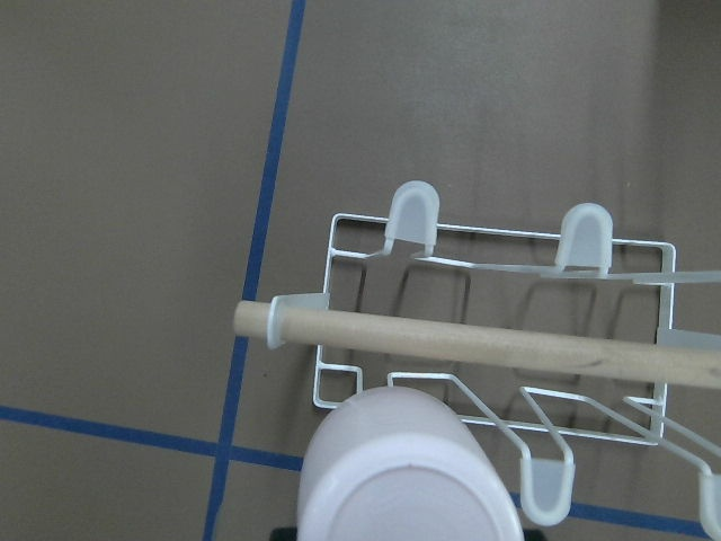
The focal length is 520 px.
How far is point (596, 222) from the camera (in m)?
0.20
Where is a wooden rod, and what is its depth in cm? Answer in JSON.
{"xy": [486, 343], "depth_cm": 18.9}
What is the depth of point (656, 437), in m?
0.34
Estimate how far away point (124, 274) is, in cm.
37.6
